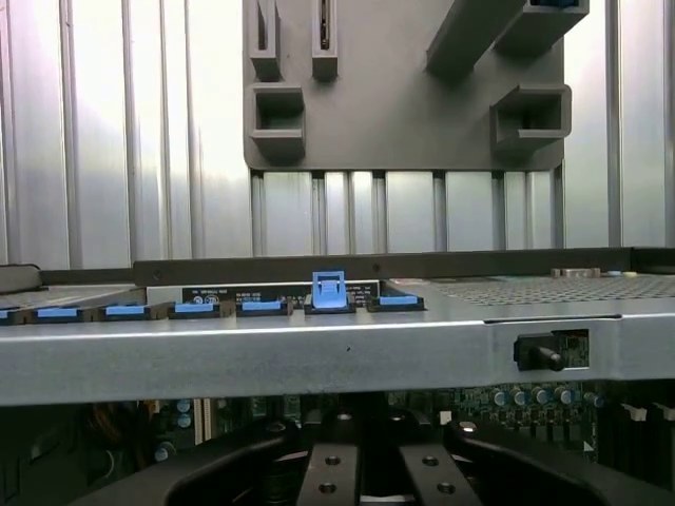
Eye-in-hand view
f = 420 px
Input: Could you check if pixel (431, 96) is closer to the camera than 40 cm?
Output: Yes.
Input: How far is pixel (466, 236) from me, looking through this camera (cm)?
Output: 27.6 cm.
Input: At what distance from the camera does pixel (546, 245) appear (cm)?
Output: 27.7 cm.
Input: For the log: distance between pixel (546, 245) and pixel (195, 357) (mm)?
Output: 250 mm.
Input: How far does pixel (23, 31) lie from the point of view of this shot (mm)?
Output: 267 mm.
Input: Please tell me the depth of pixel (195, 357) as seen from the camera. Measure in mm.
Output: 102 mm.
